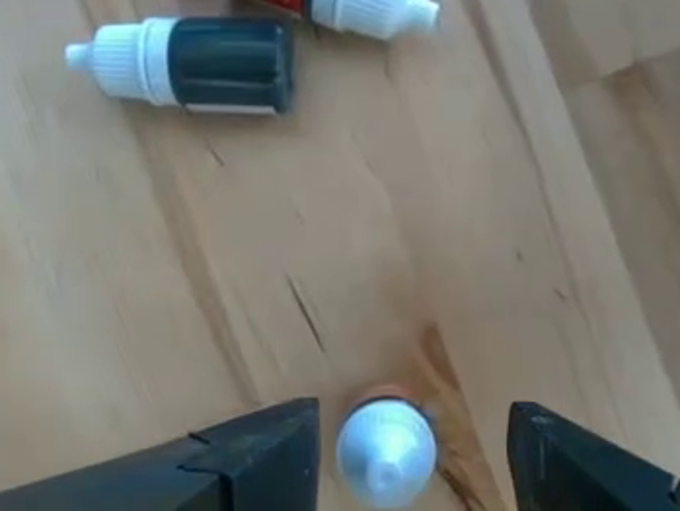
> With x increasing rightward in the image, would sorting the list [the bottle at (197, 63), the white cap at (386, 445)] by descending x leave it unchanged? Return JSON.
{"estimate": "no"}
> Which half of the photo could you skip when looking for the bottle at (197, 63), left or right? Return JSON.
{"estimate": "right"}
